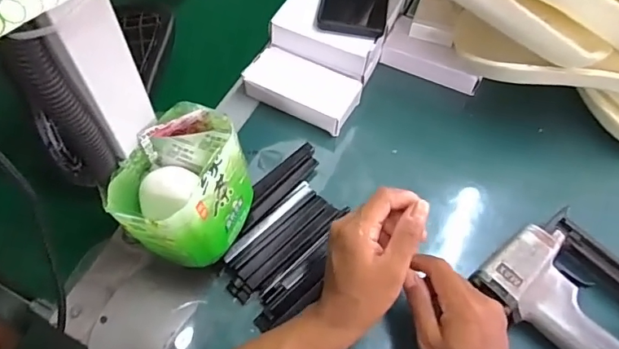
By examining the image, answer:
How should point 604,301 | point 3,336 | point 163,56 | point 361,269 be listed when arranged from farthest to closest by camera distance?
point 3,336 > point 163,56 > point 604,301 > point 361,269

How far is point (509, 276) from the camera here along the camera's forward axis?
15.68 inches

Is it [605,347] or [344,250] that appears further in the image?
[605,347]

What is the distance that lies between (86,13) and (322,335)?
0.265 m

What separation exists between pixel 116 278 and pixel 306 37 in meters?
0.328

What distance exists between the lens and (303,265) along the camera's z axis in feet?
1.416

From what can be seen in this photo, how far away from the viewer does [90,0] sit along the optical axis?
26.3 cm

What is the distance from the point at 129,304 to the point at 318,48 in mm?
337

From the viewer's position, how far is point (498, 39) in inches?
20.54

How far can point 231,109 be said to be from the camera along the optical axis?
1.807ft

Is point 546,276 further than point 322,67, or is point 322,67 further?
point 322,67

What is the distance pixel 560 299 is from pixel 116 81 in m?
0.396

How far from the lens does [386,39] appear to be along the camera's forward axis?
0.578 meters

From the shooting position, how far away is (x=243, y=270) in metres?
0.431

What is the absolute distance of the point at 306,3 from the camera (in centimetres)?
55.5

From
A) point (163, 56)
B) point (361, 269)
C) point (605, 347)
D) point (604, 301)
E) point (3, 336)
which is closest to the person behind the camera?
point (361, 269)

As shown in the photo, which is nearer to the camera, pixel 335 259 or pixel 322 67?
pixel 335 259

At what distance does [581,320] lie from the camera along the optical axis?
39.4cm

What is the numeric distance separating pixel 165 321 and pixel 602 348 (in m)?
0.371

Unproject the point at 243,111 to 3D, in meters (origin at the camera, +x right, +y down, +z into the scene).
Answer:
(-0.078, -0.075, 0.550)

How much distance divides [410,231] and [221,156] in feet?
0.507

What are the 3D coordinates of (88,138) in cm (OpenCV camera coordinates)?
(-15.3, -2.5, 32.2)

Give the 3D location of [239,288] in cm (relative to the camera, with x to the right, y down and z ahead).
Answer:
(-6.5, 10.4, 42.6)
